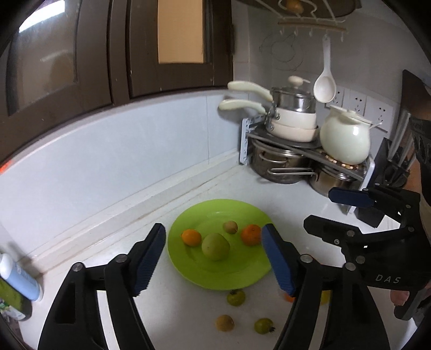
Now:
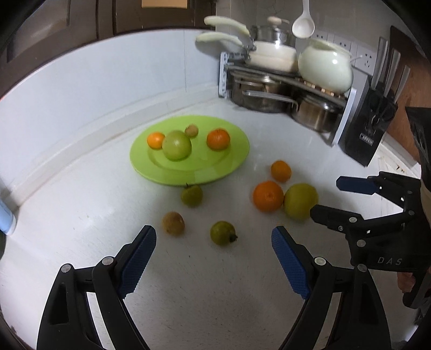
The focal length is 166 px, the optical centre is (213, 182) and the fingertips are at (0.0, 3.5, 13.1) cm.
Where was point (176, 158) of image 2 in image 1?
[216, 260]
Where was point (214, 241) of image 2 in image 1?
[257, 332]
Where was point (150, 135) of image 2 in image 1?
[186, 232]
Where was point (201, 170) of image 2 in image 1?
[240, 271]
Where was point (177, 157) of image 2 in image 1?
[217, 259]
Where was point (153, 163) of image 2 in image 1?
[193, 263]
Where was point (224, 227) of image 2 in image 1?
[266, 322]
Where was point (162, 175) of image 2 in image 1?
[206, 279]
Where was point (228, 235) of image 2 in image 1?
[268, 328]
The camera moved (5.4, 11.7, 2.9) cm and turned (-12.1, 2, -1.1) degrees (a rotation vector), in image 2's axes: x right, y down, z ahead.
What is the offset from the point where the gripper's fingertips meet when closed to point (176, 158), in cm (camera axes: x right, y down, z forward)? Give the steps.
Same point in image 1: (216, 260)
Lens distortion: too large to triangulate
Depth: about 26.9 cm
Right of the camera: about -6.2 cm
Down from the camera: about -3.9 cm
Offset = (right, down, depth) - fingertips = (-6.2, -3.9, 26.9) - (0.0, 3.5, 13.1) = (-6.2, -7.4, 13.8) cm
Between the fingers? no
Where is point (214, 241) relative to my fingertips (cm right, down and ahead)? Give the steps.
Same point in image 1: (257, 332)
Lens distortion: too large to triangulate
Depth: about 17.5 cm
Right of the camera: about 0.1 cm
Down from the camera: about 6.5 cm
Offset = (right, down, depth) - fingertips = (0.1, 6.5, 17.5) - (0.0, 3.5, 13.1) = (0.1, 3.0, 4.4) cm
Between the fingers? no
